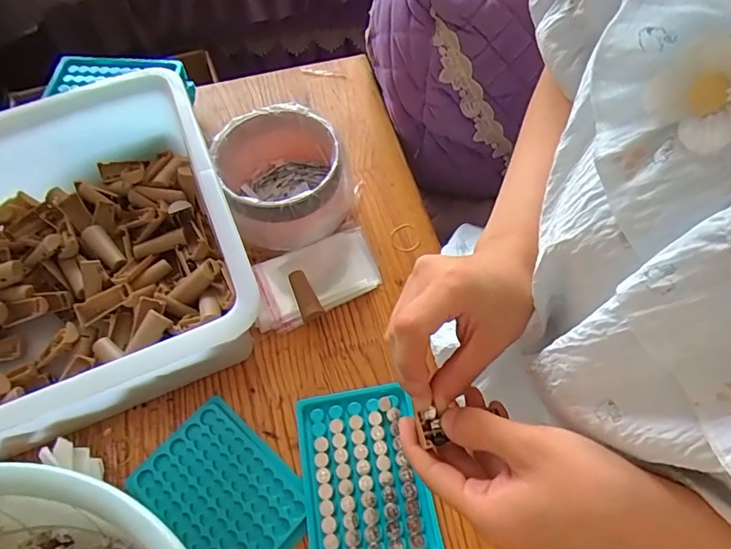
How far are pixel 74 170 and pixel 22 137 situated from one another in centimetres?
5.3

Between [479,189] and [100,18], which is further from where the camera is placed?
[100,18]

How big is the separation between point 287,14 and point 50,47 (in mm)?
508

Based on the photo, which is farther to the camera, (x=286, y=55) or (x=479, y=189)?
(x=286, y=55)

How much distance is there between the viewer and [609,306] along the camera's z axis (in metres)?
0.21

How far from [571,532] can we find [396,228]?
327 millimetres

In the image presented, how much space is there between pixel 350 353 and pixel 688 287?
0.968ft

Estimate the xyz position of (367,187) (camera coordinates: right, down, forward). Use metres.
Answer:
(0.002, -0.092, 0.518)

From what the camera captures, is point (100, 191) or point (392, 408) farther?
point (100, 191)

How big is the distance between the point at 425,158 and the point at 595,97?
15.22 inches

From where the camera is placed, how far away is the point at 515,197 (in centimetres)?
32.7

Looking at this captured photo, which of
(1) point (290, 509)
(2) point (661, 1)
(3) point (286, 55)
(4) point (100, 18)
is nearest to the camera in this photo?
(2) point (661, 1)

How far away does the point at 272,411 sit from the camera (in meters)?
0.41

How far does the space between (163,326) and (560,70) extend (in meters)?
0.34

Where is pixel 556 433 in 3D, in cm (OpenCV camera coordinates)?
(9.2, 7.7, 23.5)

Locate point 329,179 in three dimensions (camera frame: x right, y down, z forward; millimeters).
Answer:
(-31, -83, 422)

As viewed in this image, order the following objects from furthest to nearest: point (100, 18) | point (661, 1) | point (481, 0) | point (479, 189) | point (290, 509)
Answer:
point (100, 18) > point (479, 189) > point (481, 0) > point (290, 509) > point (661, 1)

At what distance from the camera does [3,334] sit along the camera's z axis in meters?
0.43

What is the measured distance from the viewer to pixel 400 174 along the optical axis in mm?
531

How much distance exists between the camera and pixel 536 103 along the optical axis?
0.36m

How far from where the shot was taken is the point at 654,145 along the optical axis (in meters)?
0.19

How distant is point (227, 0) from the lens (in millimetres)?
950

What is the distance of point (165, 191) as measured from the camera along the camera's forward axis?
45.1 cm
